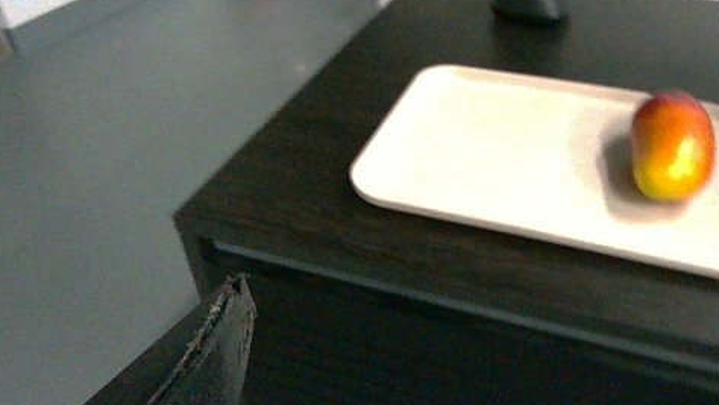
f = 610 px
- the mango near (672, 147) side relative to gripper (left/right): Right.
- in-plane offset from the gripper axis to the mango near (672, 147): Right 16 centimetres, then down 15 centimetres.
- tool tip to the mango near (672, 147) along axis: 30 centimetres.
